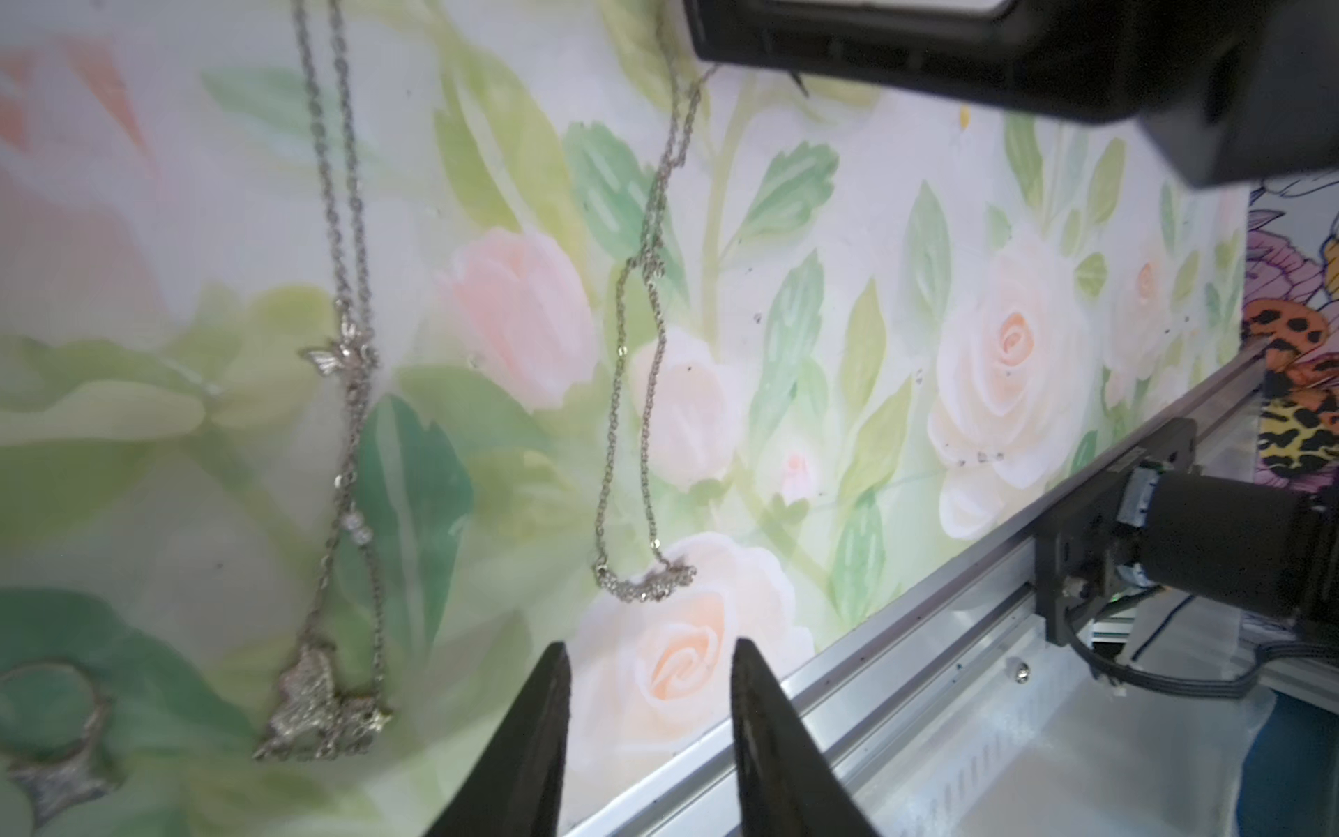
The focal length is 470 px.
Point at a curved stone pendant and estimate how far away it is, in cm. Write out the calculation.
Location: (323, 725)
Edge pixels: (282, 698), (380, 731)
Size in pixels = sqrt((380 - 282)^2 + (731 - 698)^2) = 103 px
Real size ≈ 2.0 cm
Distance = focal length * real size / size in pixels = 470 * 2.0 / 103 = 9.1 cm
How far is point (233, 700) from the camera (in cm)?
9.0
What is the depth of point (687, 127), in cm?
12.6
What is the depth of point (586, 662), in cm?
12.6
